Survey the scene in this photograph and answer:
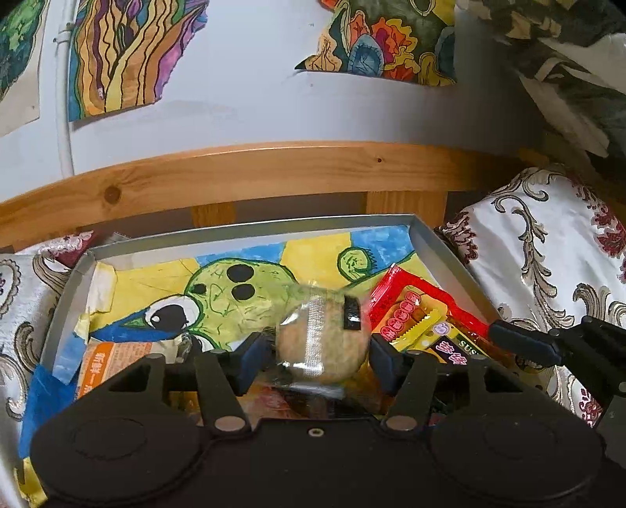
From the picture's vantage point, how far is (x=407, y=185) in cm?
32.0

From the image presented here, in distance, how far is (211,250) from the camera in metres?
0.271

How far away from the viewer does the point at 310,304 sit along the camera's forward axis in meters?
0.139

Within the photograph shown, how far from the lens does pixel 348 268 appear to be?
272mm

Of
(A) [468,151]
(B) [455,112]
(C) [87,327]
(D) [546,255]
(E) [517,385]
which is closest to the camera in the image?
(E) [517,385]

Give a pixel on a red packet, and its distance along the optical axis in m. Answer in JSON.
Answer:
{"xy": [411, 309], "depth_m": 0.222}

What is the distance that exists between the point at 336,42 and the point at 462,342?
1.149ft

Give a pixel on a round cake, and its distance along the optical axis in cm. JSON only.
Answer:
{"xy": [323, 344], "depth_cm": 12.8}

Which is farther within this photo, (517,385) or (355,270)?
(355,270)

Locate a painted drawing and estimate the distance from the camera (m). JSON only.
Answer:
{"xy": [219, 289], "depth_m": 0.245}

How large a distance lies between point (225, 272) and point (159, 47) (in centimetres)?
27.6

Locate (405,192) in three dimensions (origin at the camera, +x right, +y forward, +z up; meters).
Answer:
(0.104, 0.325, 0.090)

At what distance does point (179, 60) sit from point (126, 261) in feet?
0.761

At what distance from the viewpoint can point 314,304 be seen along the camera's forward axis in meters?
0.139

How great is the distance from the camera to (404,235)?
0.302m

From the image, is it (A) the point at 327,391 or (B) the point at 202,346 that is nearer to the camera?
(A) the point at 327,391

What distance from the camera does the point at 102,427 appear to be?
0.155ft

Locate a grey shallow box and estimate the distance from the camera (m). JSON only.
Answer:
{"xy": [438, 250], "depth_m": 0.265}

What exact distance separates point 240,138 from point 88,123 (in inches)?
7.90

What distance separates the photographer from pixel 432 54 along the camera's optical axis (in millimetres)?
306

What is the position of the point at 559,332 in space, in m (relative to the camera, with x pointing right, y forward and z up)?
(0.148, 0.129, -0.039)
